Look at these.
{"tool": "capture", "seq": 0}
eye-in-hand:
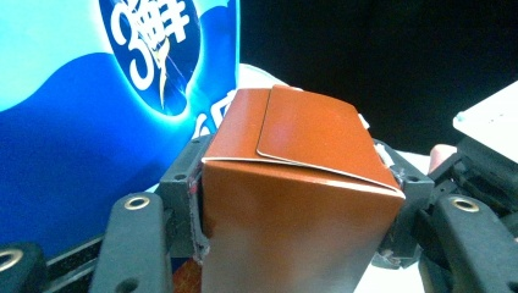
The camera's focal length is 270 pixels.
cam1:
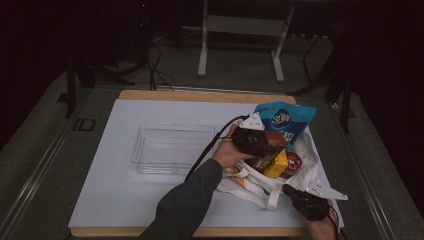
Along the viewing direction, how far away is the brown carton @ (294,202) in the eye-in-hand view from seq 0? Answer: ~73 millimetres.
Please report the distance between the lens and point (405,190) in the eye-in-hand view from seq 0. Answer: ~76 millimetres.
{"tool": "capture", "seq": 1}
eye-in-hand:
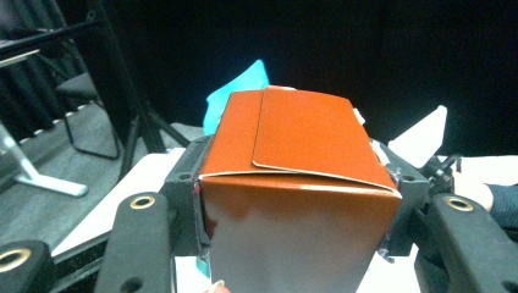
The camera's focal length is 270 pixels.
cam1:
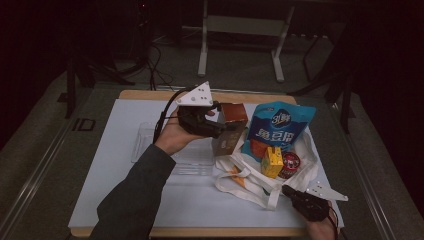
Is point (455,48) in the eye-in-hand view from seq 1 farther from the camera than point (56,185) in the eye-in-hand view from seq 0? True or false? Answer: True.
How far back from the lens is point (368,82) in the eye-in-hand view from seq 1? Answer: ~1134 millimetres.
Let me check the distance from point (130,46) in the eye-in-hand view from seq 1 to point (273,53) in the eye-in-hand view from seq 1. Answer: ~751 millimetres.
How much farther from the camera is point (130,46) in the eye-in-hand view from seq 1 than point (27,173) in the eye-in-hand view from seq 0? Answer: 1294 millimetres.
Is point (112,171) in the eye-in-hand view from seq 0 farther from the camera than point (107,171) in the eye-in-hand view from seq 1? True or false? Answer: False.
